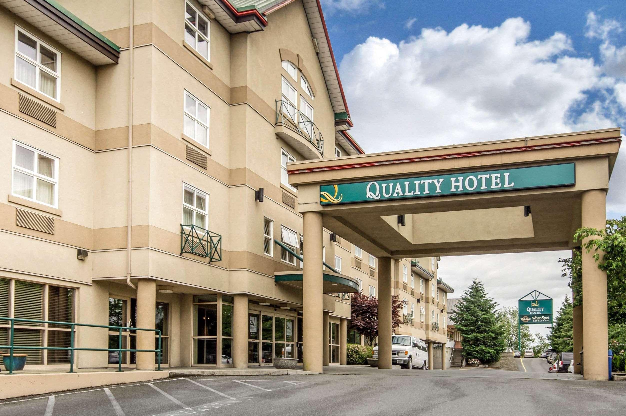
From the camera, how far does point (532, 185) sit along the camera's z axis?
20.3m

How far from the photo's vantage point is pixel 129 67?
67.3 ft

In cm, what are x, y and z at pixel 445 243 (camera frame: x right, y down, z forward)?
(563, 149, 2973)

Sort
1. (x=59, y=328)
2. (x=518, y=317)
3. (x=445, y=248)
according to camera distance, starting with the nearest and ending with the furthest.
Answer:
(x=59, y=328)
(x=445, y=248)
(x=518, y=317)

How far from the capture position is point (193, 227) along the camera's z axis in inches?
863

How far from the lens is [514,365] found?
7215 centimetres

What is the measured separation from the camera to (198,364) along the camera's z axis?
23.8 metres

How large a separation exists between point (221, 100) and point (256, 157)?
2527mm

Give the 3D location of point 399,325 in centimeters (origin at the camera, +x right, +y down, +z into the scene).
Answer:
(613, 830, 4964)

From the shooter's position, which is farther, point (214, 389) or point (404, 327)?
point (404, 327)

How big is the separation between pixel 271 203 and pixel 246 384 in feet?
38.2

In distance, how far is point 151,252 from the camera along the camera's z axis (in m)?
19.7

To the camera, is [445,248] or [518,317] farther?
[518,317]

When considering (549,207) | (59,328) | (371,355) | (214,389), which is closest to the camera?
(214,389)

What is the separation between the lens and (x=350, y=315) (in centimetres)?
4292

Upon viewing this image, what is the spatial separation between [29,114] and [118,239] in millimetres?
4248

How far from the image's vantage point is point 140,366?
19254 mm

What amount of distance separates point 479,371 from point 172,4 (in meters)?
29.3

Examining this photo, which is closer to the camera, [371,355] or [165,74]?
[165,74]

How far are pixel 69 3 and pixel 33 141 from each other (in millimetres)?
5971

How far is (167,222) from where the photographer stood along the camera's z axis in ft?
67.8

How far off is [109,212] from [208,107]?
552 cm

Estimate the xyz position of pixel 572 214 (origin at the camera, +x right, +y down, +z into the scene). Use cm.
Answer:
(885, 23, 2396)
